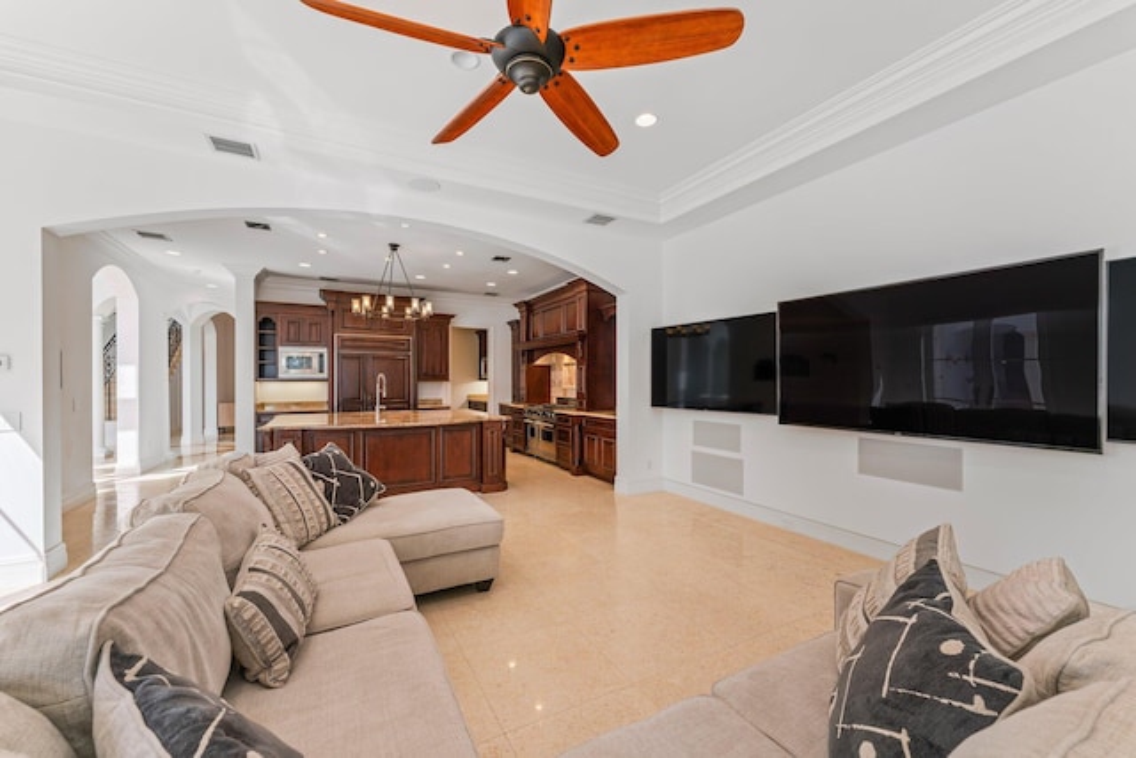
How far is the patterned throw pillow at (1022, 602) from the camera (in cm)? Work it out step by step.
Edges: (984, 632), (1076, 580)
Physical size ≈ 24.2 cm
Size in the image = √((1076 − 984)² + (632 − 580)²) = 106 px
Focal length ≈ 480 px
Depth = focal length × physical size ÷ size in the image = 480 × 24.2 ÷ 106 = 109.6 cm
